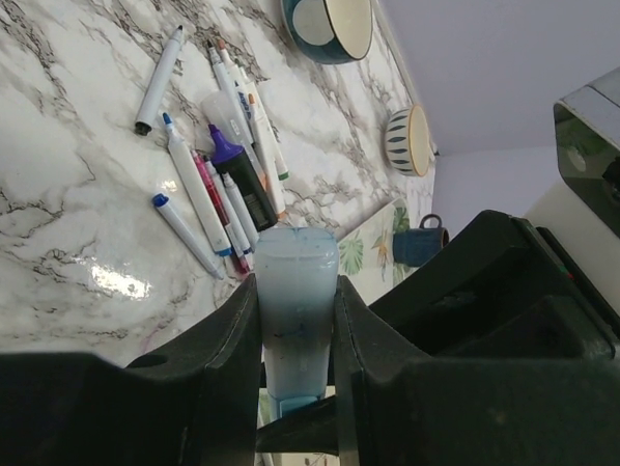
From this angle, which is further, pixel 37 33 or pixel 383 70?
pixel 383 70

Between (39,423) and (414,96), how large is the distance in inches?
33.51

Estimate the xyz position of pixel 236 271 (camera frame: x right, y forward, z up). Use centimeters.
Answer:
(-6.1, 33.9, -3.2)

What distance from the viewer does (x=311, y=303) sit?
0.407 feet

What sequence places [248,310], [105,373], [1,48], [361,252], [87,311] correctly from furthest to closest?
[361,252]
[87,311]
[1,48]
[248,310]
[105,373]

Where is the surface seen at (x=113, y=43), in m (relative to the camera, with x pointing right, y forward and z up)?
(-0.118, 0.244, 0.114)

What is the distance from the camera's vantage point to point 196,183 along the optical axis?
28.9cm

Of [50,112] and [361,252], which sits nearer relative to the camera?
[50,112]

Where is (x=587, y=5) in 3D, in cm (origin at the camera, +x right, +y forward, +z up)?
(40.1, 57.5, 32.8)

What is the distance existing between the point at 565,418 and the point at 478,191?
96.5 cm

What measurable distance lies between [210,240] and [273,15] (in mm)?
229

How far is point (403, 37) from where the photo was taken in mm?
703

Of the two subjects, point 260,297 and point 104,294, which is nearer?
point 260,297

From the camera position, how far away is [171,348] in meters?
0.08

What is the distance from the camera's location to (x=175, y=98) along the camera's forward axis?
0.935 feet

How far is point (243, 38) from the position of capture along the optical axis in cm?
34.7

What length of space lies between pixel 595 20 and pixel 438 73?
0.818 feet

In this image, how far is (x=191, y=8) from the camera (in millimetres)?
298

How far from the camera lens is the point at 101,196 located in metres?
0.24

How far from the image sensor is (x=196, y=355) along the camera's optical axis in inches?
3.13

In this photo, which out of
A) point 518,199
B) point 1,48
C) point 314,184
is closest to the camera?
point 1,48

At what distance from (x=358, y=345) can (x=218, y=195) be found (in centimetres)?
24.4
